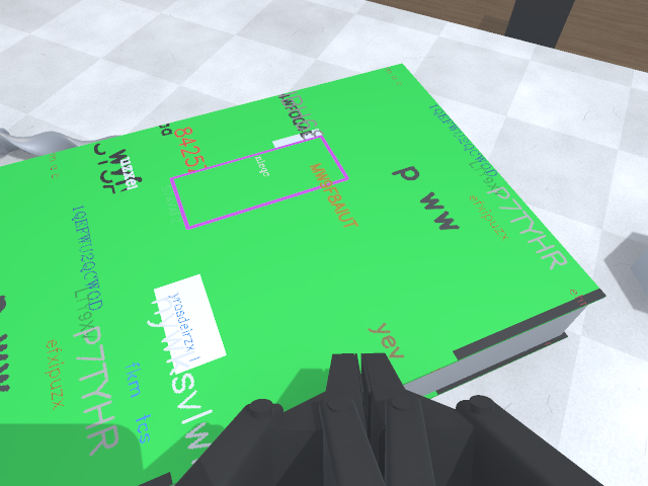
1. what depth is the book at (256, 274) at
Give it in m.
0.155 metres
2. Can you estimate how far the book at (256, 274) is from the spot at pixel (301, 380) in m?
0.037 metres
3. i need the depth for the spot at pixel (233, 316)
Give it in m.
0.146 metres
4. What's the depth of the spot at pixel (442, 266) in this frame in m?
0.157 metres
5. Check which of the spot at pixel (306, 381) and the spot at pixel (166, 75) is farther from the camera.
the spot at pixel (166, 75)
